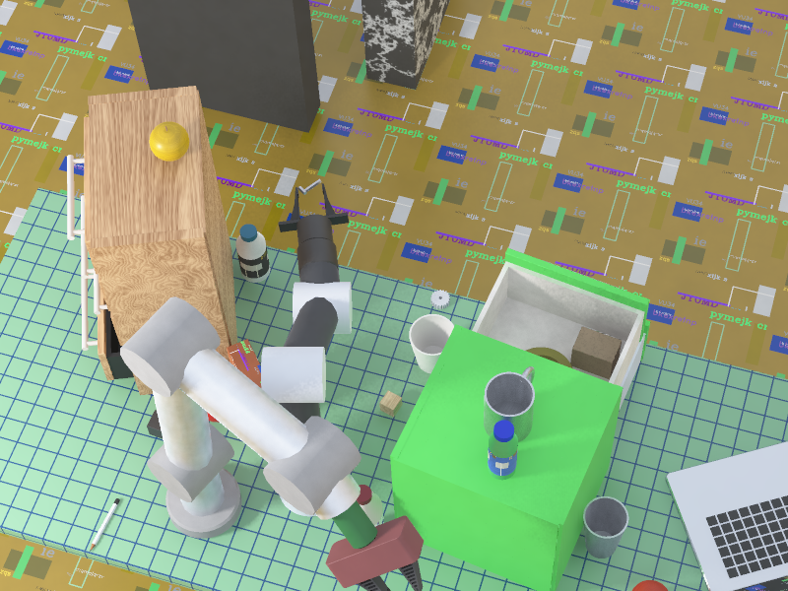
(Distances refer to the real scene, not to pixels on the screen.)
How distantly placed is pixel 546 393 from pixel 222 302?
1.800ft

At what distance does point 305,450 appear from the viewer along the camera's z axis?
95.82 inches

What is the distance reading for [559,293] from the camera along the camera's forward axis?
9.465 feet

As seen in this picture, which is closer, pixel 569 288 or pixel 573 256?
pixel 569 288

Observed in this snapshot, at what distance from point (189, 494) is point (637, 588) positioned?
73.1cm

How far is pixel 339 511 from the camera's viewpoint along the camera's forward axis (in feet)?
8.078

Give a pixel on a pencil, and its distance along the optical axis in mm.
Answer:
[104,523], 2945 mm

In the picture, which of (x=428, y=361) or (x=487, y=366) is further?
(x=428, y=361)

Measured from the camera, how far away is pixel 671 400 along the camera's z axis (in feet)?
9.964

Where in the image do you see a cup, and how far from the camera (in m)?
(429, 339), 3.085 m

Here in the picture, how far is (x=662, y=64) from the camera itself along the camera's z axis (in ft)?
13.869

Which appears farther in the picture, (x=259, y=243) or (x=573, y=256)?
(x=573, y=256)

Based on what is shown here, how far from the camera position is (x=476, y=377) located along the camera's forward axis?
274.1 centimetres

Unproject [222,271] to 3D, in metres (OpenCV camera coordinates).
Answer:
(-0.286, -0.040, 2.920)

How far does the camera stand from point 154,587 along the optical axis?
3591mm

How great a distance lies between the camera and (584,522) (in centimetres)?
280.6

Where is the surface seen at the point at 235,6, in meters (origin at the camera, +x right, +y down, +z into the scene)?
(-0.344, -0.629, 3.816)

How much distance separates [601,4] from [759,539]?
5.985ft

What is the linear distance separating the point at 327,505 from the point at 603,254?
1.653 m
